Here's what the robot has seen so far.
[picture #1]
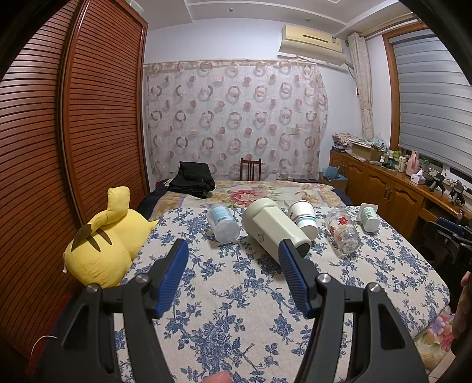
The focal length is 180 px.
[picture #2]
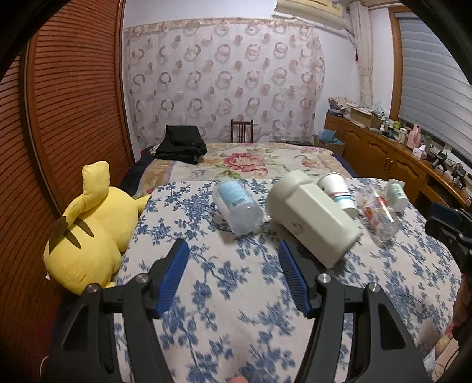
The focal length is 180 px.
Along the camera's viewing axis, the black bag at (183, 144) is 111 centimeters out.
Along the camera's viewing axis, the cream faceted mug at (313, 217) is 21 centimeters out.
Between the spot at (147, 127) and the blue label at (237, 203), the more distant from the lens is the spot at (147, 127).
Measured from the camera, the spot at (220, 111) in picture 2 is 184 centimeters away.
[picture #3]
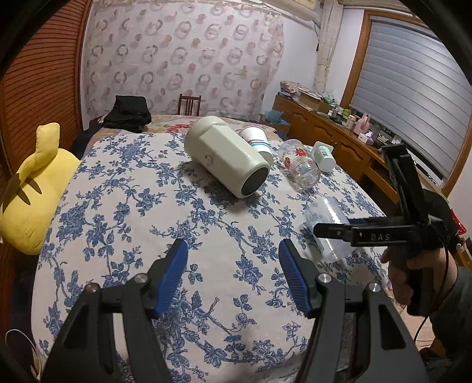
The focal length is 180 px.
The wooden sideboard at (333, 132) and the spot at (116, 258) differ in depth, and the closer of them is the spot at (116, 258).
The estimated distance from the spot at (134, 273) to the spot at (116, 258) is 3 centimeters.
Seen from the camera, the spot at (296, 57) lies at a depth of 174 centimeters.
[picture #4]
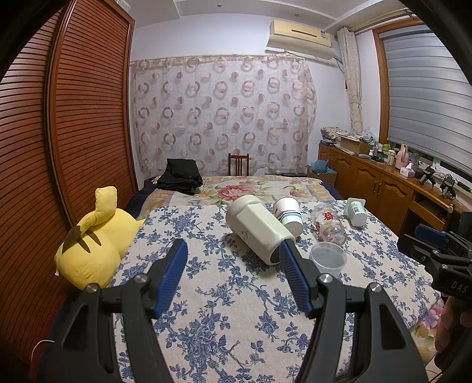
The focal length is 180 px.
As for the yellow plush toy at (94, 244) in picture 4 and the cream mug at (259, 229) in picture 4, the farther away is the yellow plush toy.
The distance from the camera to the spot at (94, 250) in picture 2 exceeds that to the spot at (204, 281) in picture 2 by 16 centimeters.
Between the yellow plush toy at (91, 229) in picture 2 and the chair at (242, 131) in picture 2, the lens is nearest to the yellow plush toy.
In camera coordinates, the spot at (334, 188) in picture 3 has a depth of 38 centimeters.
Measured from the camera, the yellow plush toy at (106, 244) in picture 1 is 48 centimeters away.
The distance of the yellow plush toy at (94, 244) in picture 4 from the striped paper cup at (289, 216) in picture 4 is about 61 centimeters.
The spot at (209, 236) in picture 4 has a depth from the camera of 39 centimeters.
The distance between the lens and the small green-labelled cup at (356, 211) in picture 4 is 40 centimeters.
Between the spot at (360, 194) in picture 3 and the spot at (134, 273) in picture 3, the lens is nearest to the spot at (134, 273) in picture 3.
